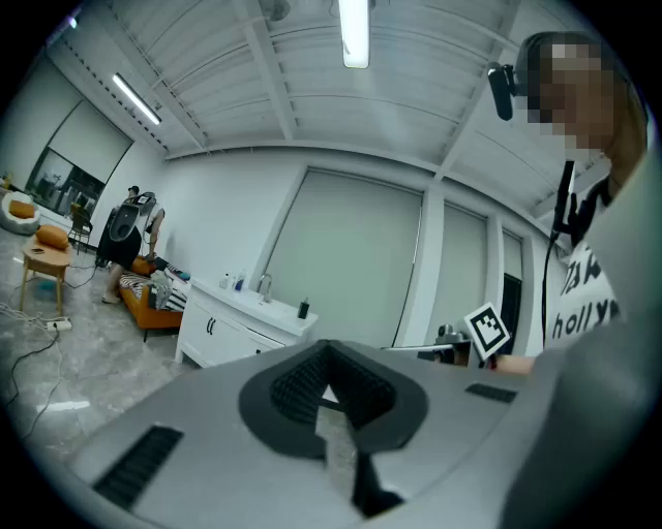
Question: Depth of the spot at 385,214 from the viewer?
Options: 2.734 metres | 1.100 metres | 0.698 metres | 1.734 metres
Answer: 1.734 metres

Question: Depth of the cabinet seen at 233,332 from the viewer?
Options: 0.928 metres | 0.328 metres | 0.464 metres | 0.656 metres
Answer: 0.928 metres

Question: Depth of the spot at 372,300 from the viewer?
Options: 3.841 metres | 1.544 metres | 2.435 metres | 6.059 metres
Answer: 1.544 metres

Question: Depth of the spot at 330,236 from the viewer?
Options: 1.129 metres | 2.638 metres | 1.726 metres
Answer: 1.726 metres

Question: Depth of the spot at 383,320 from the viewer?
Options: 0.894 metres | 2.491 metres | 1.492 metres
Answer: 1.492 metres

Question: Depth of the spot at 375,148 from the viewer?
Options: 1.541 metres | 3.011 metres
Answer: 1.541 metres

